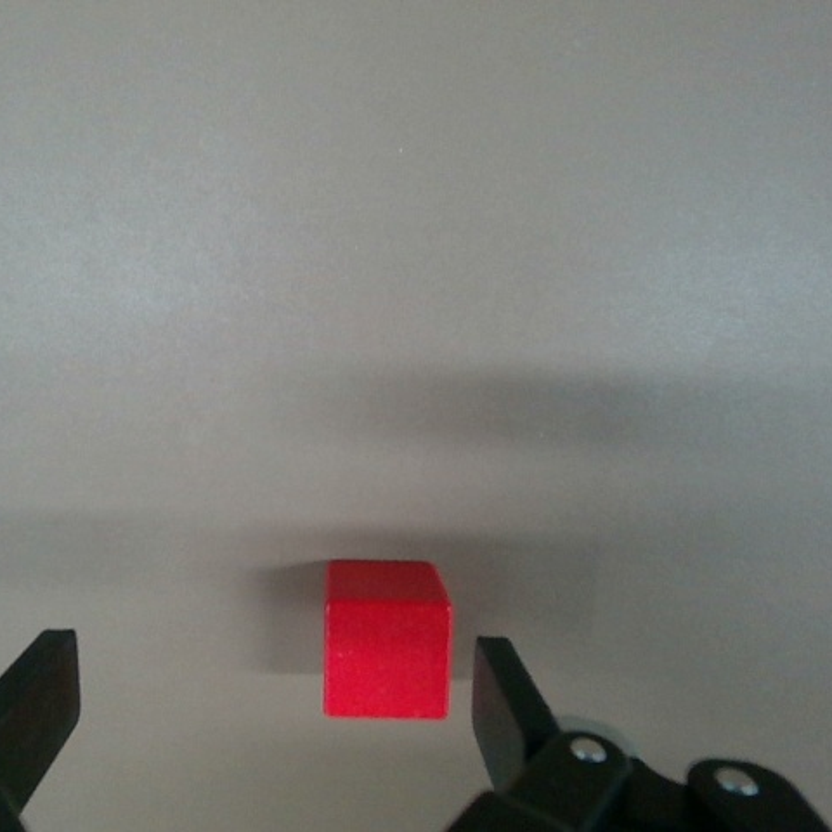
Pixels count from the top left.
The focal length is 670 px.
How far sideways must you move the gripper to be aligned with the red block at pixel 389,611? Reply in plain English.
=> 3.7 cm to the right to line up with the red block at pixel 389,611.
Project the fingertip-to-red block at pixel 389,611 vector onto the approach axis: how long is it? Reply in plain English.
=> Something like 9.5 cm.
